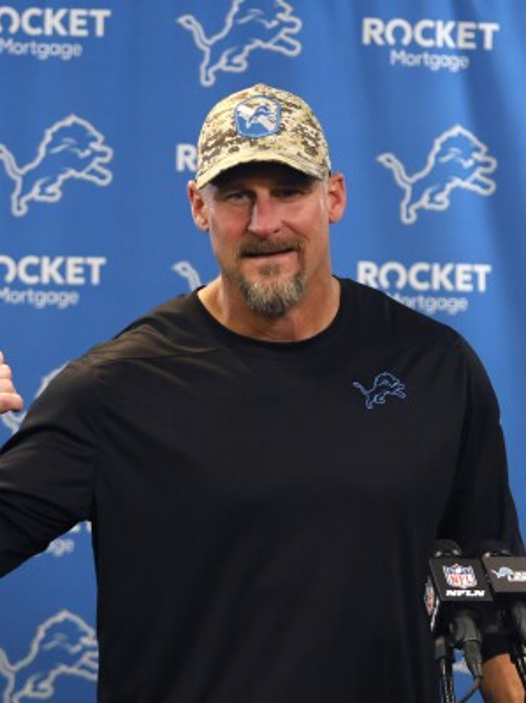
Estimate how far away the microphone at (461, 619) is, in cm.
250.6
